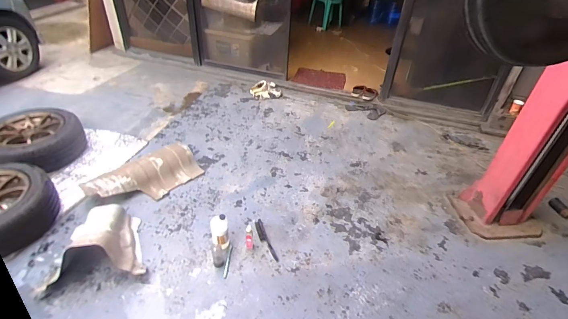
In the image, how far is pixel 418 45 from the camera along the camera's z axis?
8.272 ft

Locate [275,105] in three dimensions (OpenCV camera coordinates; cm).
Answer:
(-7.4, -46.4, 270.6)

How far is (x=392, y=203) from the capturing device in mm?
1911

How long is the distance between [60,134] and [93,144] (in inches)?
8.77

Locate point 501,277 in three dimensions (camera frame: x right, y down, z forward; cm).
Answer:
(105.7, 57.6, 153.3)

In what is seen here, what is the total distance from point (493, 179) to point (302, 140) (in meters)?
1.215

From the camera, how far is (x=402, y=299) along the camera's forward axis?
146.3cm

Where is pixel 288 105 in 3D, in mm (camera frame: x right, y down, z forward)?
(37, -472, 2731)

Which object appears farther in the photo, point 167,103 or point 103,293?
point 167,103

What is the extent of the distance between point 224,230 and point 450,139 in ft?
6.048

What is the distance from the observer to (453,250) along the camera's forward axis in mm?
1643

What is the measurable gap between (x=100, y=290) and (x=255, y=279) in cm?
70.4

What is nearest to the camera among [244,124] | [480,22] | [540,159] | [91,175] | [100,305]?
[480,22]

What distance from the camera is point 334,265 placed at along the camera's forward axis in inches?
61.63

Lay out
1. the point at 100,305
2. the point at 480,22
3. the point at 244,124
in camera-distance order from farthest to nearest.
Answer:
the point at 244,124 > the point at 100,305 > the point at 480,22

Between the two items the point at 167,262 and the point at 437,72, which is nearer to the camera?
the point at 167,262

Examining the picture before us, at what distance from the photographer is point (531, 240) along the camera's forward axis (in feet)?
5.689

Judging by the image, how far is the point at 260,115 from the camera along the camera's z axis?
102.57 inches

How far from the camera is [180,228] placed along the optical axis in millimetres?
1709

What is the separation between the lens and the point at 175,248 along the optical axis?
1.614 metres

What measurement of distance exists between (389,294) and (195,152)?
58.31 inches

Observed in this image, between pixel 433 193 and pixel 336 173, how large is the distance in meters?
0.617

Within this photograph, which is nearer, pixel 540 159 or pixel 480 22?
pixel 480 22
